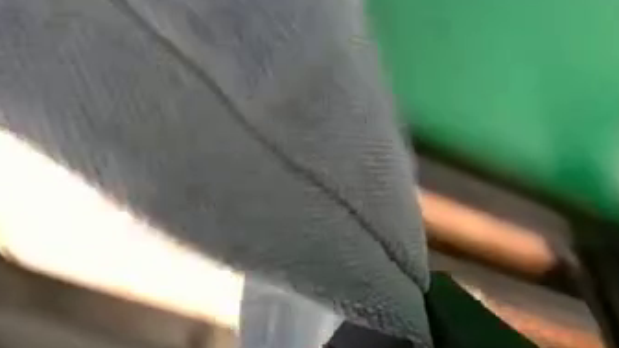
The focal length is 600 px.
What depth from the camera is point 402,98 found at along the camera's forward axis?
0.28 meters

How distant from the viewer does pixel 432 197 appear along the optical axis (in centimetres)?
30.6

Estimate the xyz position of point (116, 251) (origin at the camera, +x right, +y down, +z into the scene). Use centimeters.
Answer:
(-11.4, 4.6, 35.7)

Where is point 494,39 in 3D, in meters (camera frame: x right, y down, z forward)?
(0.080, -0.058, 0.256)

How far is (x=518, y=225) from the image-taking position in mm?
313

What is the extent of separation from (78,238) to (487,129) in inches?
9.35

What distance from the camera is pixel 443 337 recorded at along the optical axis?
3.07 inches

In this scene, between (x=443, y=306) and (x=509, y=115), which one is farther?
(x=509, y=115)

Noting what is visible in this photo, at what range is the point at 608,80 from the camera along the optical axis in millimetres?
265

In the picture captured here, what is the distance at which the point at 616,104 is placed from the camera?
0.27 meters

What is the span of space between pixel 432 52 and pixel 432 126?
0.04 metres

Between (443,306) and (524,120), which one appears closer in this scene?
(443,306)

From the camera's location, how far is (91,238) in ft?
1.15

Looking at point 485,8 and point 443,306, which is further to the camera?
point 485,8

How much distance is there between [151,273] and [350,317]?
30.6cm

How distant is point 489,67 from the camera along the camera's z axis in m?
0.27

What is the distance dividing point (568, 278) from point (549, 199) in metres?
0.06

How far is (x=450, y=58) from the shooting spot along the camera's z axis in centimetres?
26.3

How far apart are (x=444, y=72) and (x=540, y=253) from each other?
0.13m

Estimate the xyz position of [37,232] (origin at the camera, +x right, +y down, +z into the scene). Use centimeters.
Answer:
(-15.7, 3.5, 35.2)

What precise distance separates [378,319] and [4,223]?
0.33m
